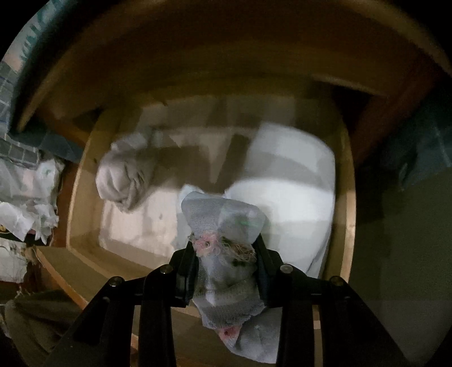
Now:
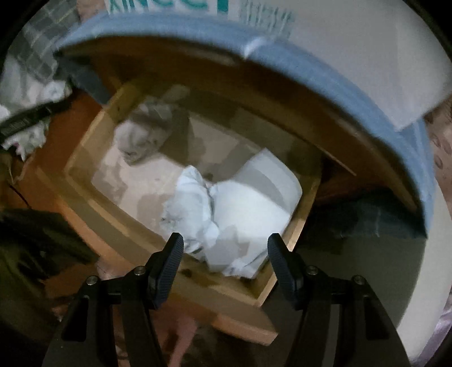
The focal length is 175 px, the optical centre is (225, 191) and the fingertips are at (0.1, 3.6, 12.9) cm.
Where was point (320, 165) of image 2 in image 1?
[339, 115]
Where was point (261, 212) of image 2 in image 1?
[293, 203]
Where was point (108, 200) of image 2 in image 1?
[123, 258]
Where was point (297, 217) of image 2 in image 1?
[343, 190]
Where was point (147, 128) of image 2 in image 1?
[120, 165]
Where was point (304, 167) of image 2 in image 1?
[322, 129]
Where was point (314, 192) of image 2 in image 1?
[348, 149]
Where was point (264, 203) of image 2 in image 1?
[291, 191]
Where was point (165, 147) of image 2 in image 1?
[157, 178]
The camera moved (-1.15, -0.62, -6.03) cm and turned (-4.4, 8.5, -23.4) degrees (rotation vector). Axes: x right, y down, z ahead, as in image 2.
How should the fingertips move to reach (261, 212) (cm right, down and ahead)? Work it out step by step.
Same point in image 1: (293, 203)
Lens distortion: small
Without the rotation = (293, 203) rotated by (4.4, -8.5, 23.4) degrees = (258, 209)
Disparity in x = 258 − 261 = -3 px, too small to triangulate
Estimated depth ≈ 20.2 cm
Right of the camera = (x − centre x) × depth ÷ focal length = (261 − 225) × 20.2 ÷ 175 = 4.2 cm
Down from the camera = (y − centre y) × depth ÷ focal length = (212 − 191) × 20.2 ÷ 175 = 2.4 cm
From the fingertips = (right, down, depth) − fingertips = (4.2, 2.4, 20.2) − (0.1, 3.6, 12.9) = (4.1, -1.2, 7.3) cm
Between the fingers? no
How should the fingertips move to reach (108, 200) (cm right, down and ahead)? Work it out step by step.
Same point in image 1: (123, 258)
Lens distortion: too large to triangulate
Estimated depth ≈ 25.9 cm
Right of the camera ≈ -20.6 cm
Down from the camera ≈ 1.6 cm
From the fingertips = (right, down, depth) − fingertips = (-20.6, 1.6, 25.9) − (0.1, 3.6, 12.9) = (-20.7, -2.0, 13.0) cm
Between the fingers? no
